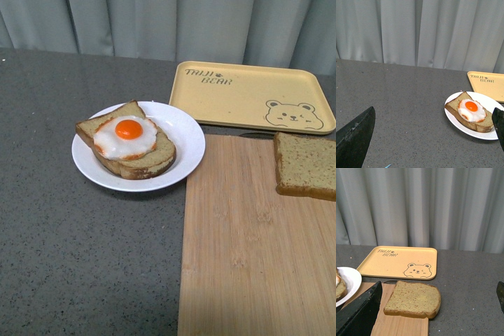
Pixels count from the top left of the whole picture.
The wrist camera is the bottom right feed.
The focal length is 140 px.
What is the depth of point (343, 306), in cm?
38.9
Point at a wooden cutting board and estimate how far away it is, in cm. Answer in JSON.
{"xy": [400, 325], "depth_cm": 34.0}
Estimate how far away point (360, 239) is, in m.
0.716
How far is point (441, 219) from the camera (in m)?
0.651
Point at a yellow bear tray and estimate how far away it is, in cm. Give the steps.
Location: (390, 266)
Edges: (363, 260), (436, 264)
Span in the image = √((436 - 363)² + (264 - 260)²) = 73 px
Actual span ≈ 31.6 cm
Depth = focal length · actual span / span in the image = 140 · 31.6 / 73 = 60.6 cm
